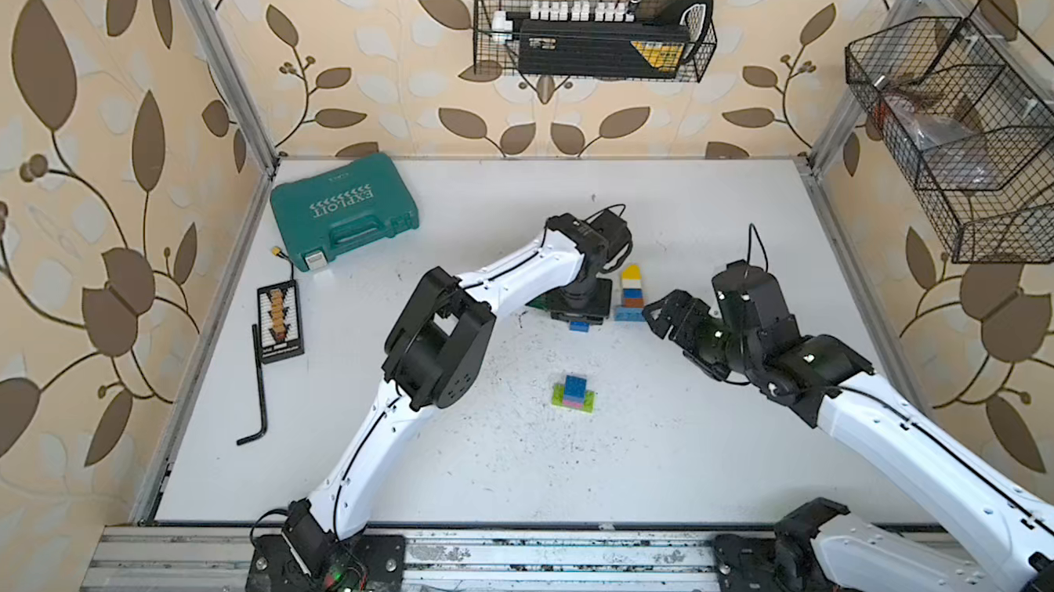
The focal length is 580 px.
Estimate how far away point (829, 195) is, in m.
1.233
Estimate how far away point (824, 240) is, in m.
1.102
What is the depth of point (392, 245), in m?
1.085
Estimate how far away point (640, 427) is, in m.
0.878
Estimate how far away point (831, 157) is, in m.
1.225
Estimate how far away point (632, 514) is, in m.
0.800
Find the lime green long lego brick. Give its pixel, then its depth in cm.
(589, 406), 89.4 cm
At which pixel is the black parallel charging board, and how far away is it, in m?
(284, 322), 0.970 m
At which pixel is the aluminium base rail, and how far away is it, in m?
(566, 586), 0.744 m
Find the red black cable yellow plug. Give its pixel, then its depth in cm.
(292, 277), 103.6 cm
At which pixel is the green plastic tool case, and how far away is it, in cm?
(327, 217), 107.3 cm
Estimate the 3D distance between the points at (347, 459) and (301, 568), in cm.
14.8
